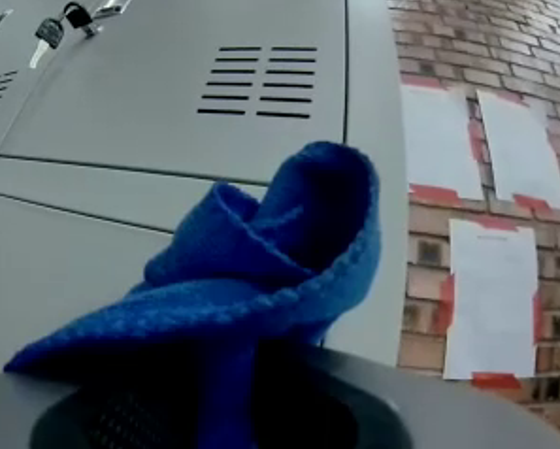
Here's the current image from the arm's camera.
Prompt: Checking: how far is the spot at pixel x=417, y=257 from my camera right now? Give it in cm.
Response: 55.4 centimeters from the camera.

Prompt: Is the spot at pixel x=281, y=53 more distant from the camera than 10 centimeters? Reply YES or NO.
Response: YES

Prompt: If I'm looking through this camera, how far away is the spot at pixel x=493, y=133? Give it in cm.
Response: Depth: 62.7 centimeters.

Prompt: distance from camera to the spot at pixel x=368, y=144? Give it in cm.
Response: Close to 14.1 centimeters.

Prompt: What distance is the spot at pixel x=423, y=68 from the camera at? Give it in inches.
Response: Its depth is about 27.5 inches.

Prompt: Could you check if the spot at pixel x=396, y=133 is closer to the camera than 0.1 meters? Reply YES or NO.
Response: NO

